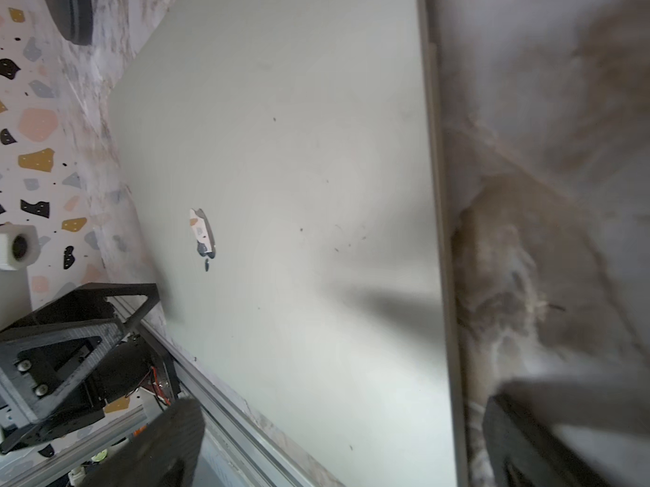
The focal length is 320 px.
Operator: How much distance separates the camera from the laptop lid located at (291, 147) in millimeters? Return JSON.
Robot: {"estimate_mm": 123}
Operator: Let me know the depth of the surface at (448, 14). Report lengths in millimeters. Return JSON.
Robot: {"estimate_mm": 75}
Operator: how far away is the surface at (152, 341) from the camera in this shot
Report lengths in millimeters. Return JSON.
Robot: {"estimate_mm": 455}
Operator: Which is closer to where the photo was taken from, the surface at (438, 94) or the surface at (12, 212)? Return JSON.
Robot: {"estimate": "surface at (438, 94)"}
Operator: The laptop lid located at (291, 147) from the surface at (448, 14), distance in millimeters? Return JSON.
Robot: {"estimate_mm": 67}
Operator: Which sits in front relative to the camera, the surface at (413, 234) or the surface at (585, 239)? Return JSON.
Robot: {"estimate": "surface at (585, 239)"}
